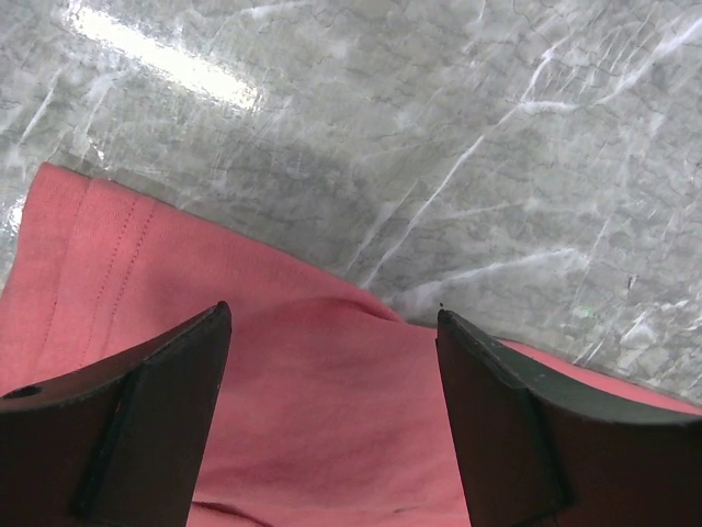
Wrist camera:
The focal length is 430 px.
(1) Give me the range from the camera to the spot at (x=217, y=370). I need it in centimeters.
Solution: 13.8 cm
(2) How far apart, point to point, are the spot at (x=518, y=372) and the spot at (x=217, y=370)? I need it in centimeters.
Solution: 9.2 cm
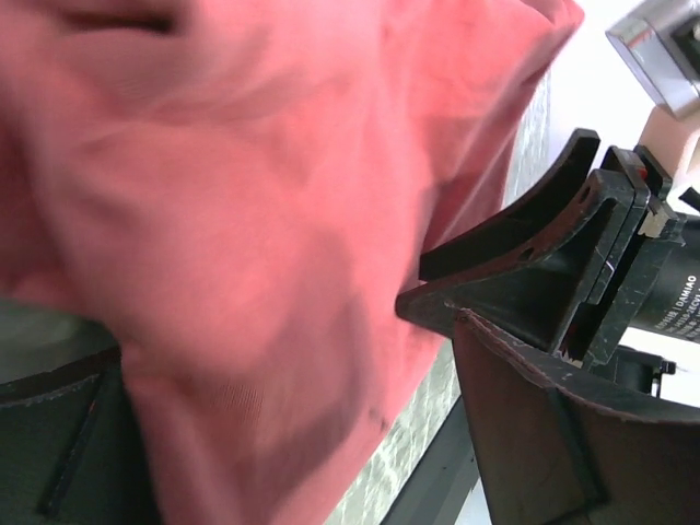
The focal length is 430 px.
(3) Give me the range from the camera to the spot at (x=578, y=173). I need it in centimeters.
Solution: 21.2 cm
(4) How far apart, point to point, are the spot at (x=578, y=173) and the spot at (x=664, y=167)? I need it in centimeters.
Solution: 4.5 cm
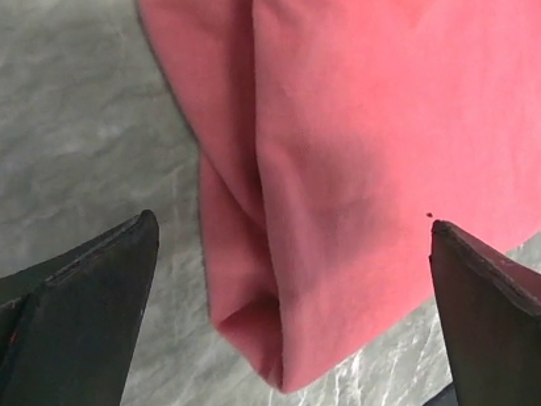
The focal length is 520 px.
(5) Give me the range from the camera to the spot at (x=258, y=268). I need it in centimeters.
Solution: 19.2 cm
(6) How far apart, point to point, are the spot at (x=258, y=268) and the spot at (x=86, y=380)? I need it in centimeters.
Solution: 8.9 cm
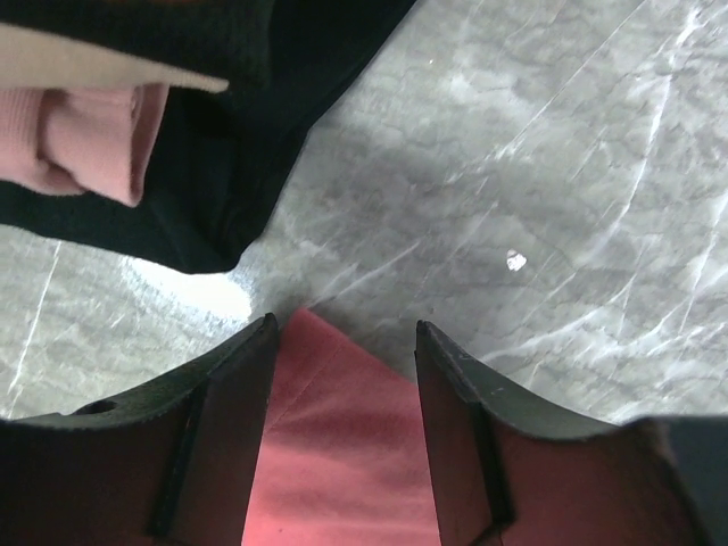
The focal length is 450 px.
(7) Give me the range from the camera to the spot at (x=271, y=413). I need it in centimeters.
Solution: 15.8 cm
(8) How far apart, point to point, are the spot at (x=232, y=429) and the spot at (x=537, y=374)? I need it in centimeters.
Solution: 10.9 cm
